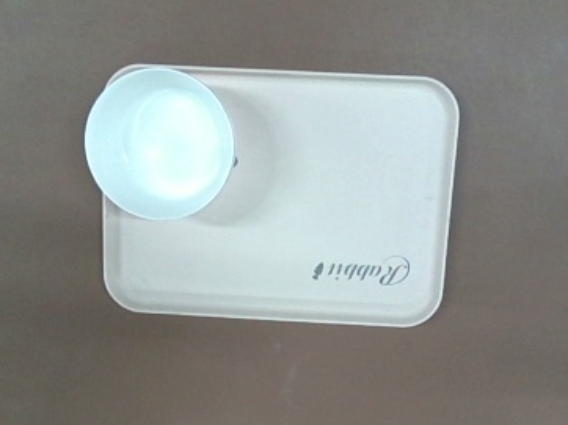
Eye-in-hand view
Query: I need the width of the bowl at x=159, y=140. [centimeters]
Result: It's about 11.9 centimeters across.
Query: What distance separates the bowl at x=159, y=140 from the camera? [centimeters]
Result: The camera is 52.2 centimeters from the bowl at x=159, y=140.
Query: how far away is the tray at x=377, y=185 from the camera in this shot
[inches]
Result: Maybe 21.1 inches.
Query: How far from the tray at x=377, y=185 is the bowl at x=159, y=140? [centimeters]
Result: Approximately 19.3 centimeters.
